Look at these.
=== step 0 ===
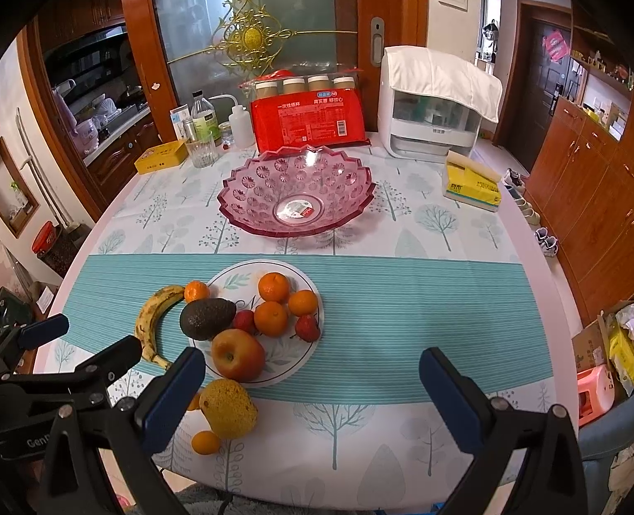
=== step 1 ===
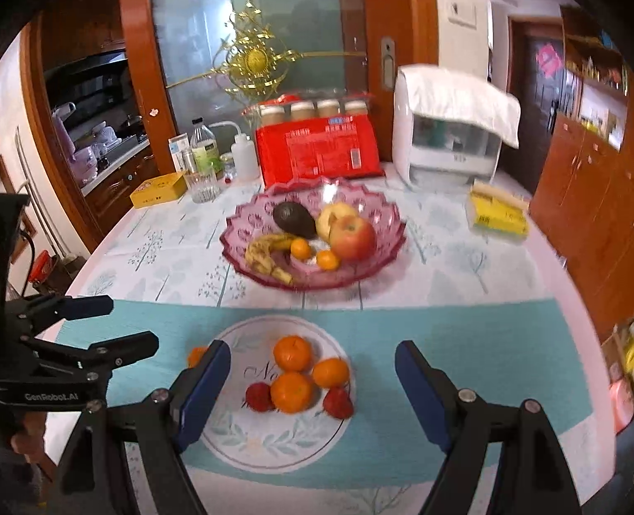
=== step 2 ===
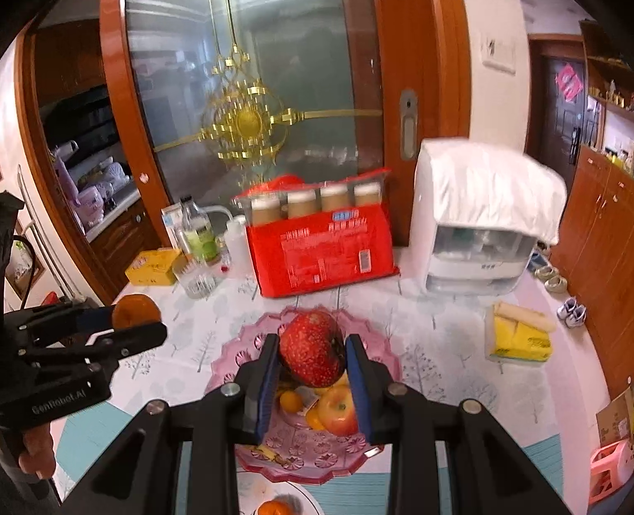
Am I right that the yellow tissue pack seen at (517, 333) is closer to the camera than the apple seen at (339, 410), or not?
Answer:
Nope.
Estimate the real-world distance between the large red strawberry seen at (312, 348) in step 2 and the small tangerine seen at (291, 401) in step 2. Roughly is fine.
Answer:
275 millimetres.
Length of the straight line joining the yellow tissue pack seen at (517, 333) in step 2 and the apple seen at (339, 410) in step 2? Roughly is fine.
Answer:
325 millimetres.
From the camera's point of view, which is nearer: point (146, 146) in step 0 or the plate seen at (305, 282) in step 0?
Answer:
The plate seen at (305, 282) in step 0.
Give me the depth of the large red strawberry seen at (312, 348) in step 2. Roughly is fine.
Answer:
104 millimetres.
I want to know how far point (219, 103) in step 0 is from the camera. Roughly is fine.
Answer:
637 millimetres.
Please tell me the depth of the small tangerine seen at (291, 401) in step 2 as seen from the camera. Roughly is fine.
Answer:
320 millimetres.
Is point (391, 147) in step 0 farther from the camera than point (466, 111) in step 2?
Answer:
Yep.
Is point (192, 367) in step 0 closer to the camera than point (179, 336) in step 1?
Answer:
Yep.
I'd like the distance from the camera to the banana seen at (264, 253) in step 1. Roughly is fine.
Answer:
331 millimetres.
